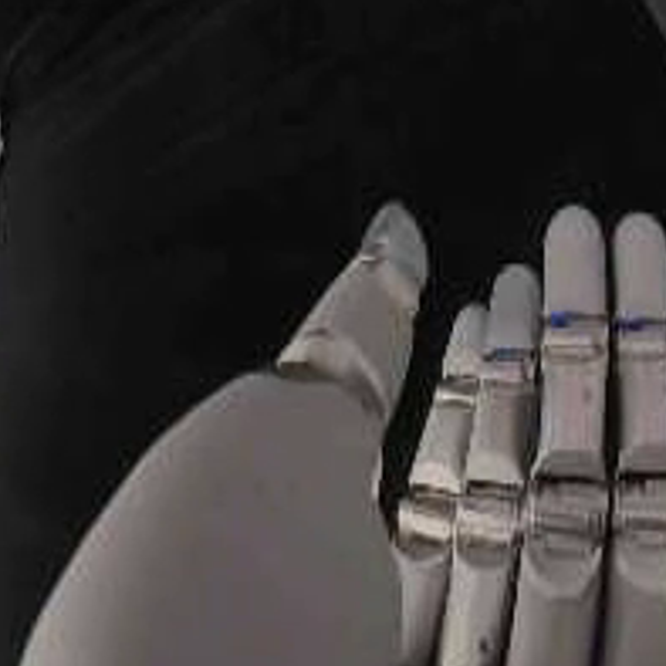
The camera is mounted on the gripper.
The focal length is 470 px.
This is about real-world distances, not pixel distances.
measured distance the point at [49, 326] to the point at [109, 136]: 0.426 metres
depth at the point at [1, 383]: 1.169 metres
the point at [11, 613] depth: 0.993 metres
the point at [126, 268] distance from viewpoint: 0.967 metres
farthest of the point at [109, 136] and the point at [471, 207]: The point at [109, 136]
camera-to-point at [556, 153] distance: 0.607 metres
